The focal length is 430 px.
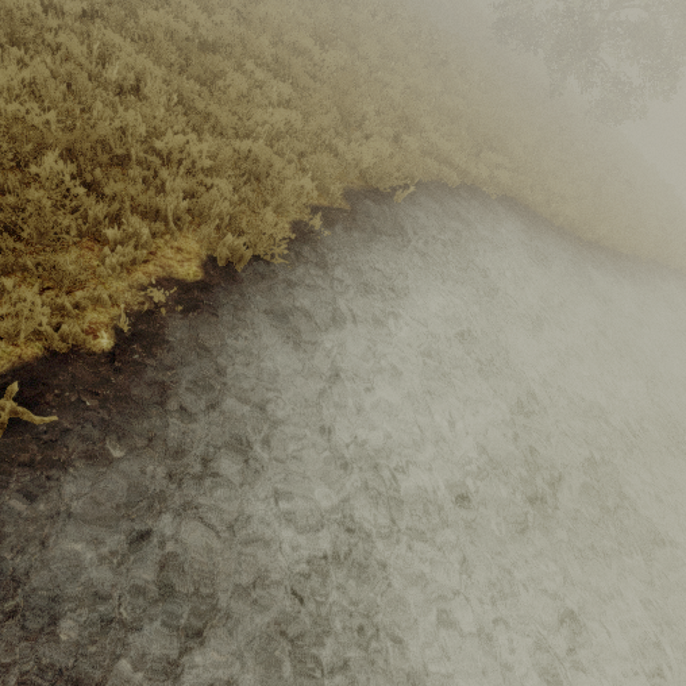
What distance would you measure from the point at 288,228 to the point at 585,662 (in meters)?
6.76

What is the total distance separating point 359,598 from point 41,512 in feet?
9.07

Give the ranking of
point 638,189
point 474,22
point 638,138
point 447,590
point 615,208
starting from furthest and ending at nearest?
point 638,138, point 474,22, point 638,189, point 615,208, point 447,590

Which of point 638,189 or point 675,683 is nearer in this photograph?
point 675,683

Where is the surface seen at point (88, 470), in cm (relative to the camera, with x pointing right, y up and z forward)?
(-206, -104, 364)

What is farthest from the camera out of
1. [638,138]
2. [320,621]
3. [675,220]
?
[638,138]

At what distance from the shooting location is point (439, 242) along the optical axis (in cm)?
891

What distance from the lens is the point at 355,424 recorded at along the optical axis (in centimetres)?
521

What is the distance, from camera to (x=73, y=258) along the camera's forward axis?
4.21 m

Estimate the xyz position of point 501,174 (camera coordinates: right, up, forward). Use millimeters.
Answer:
(4536, 4779, 12065)

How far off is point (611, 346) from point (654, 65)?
19.0m

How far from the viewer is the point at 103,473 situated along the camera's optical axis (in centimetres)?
368

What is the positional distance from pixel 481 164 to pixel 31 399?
11.4m

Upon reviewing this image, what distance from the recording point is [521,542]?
5355 millimetres

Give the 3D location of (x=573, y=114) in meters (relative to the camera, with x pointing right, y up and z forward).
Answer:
(13.36, 13.24, 24.32)

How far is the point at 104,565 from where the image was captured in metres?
3.35

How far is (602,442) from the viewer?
7.53m

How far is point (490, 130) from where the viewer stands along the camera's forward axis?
45.3ft

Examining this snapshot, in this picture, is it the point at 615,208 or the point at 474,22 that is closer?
the point at 615,208

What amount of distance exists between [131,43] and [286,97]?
2771 millimetres

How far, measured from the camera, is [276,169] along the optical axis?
254 inches

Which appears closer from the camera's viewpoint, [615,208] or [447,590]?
[447,590]

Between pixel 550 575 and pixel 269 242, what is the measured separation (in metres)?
5.54
